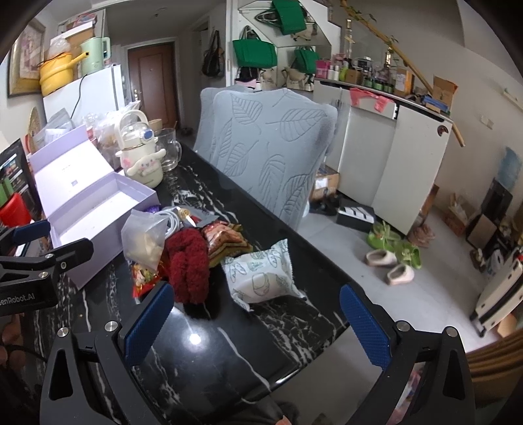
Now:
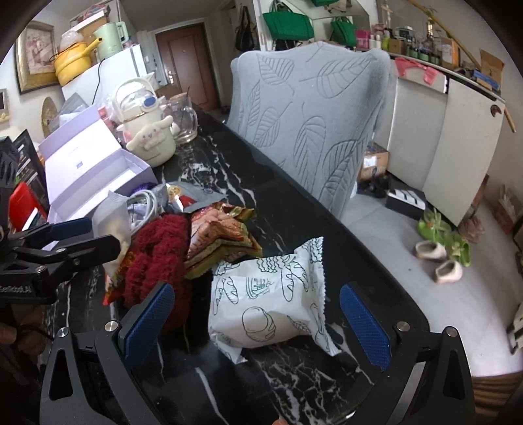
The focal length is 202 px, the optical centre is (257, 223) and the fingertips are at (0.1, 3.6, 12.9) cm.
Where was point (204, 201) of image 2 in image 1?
[206, 220]
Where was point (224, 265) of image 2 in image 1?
[229, 258]
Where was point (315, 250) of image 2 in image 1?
[283, 246]
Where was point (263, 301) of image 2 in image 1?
[261, 270]
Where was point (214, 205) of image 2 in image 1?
[216, 222]
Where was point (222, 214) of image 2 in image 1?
[226, 227]
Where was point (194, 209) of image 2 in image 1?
[204, 224]
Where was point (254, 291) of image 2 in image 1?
[253, 268]
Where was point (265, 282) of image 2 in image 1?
[258, 263]
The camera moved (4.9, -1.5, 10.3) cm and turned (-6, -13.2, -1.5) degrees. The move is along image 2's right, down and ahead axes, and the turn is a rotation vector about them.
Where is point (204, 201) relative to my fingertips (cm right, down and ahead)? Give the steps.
Same point in image 1: (206, 220)
Lens distortion: small
With the camera's turn undone = (206, 220) rotated by (6, 13.2, 1.5) degrees = (254, 198)
Disparity in x = 254 - 204 = 50 px
Pixels from centre = 254 - 257 = -3 px
Depth = (focal length × move right - pixels from centre × move ahead) / disparity = (202 × 4.9 - (-3) × 10.3) / 50 = (989.8 - (-30.9)) / 50 = 1020.7 / 50 = 20.4 cm
Right of the camera = (x - centre x) × depth / focal length = (204 - 257) × 20.4 / 202 = -5.4 cm
Down from the camera = (y - centre y) × depth / focal length = (201 - 223) × 20.4 / 202 = -2.2 cm
Offset = (right, down, depth) - fingertips = (-5.4, -2.2, 20.4) - (0.1, 3.6, 12.9) = (-5.5, -5.8, 7.5) cm
Is that point where the fingertips would close? no
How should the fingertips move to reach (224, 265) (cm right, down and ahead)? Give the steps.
Same point in image 1: (229, 258)
Lens distortion: small
With the camera's turn undone = (229, 258) rotated by (6, 13.2, 1.5) degrees = (275, 236)
Disparity in x = 275 - 224 = 51 px
Pixels from centre = 275 - 257 = 18 px
Depth = (focal length × move right - pixels from centre × move ahead) / disparity = (202 × 4.9 - 18 × 10.3) / 51 = (989.8 - 185.4) / 51 = 804.4 / 51 = 15.8 cm
Right of the camera ≈ -2.7 cm
Down from the camera ≈ 3.4 cm
Offset = (right, down, depth) - fingertips = (-2.7, 3.4, 15.8) - (0.1, 3.6, 12.9) = (-2.8, -0.2, 2.9) cm
Is that point where the fingertips would close? no
